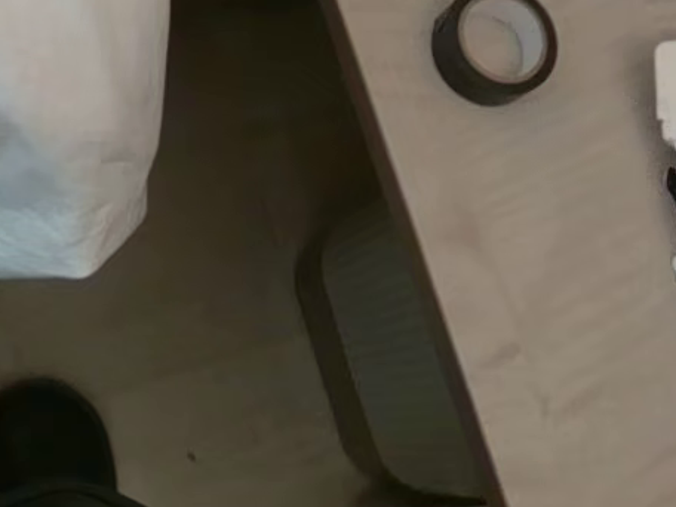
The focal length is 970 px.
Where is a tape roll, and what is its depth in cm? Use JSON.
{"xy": [497, 42], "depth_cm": 45.4}
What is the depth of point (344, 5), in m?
0.45
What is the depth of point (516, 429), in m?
0.42
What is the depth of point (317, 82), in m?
0.98
